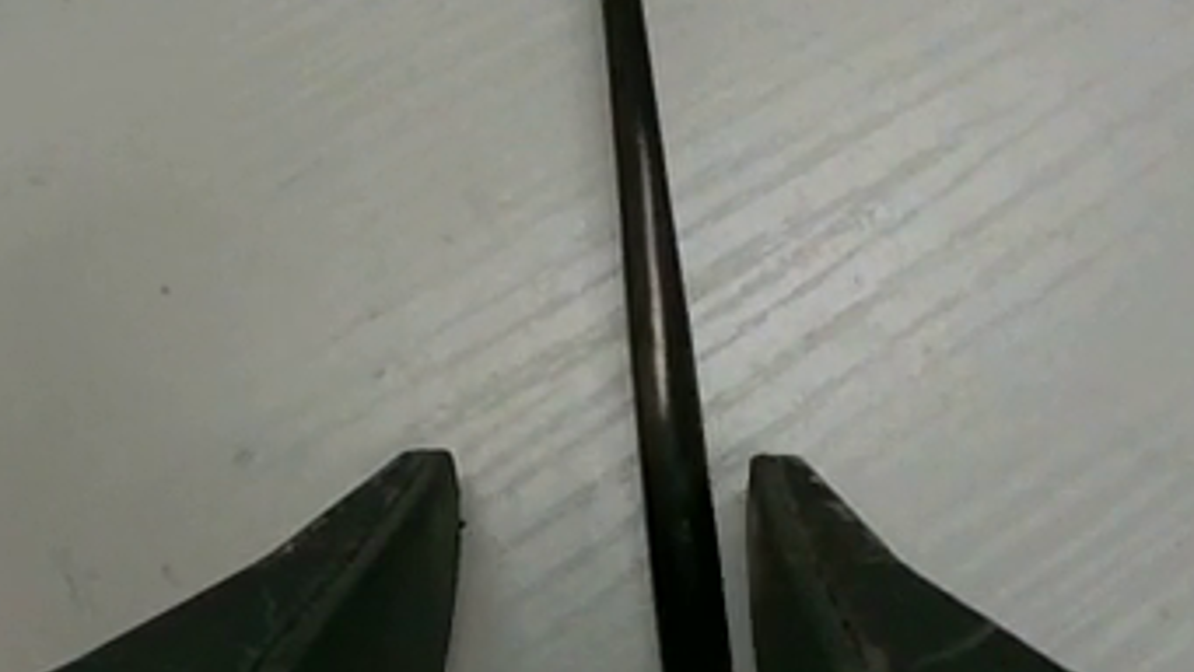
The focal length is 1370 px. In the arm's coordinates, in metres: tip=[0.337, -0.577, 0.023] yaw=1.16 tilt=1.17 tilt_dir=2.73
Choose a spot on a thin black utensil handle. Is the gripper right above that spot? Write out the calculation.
Thin black utensil handle: pixel (670, 407)
Spot straight below the gripper: (621, 484)
Offset right in the picture: about 0.005 m
Offset up in the picture: about 0.008 m
Picture right, in the arm's axes = (cos(yaw), sin(yaw)) = (cos(1.16), sin(1.16)) = (0.399, 0.917)
Picture up, in the arm's axes = (-sin(yaw), cos(yaw)) = (-0.917, 0.399)
Move = offset right * picture right + offset up * picture up = 0.005 * (0.399, 0.917) + 0.008 * (-0.917, 0.399) = (-0.005, 0.008) m
Goal = tip + move = (0.337, -0.577) + (-0.005, 0.008) = (0.332, -0.569) m
Length of the move = sqrt((-0.005)^2 + 0.008^2) = 0.009 m
Lined up (within 0.02 m)? 0.009 < 0.02, so yes
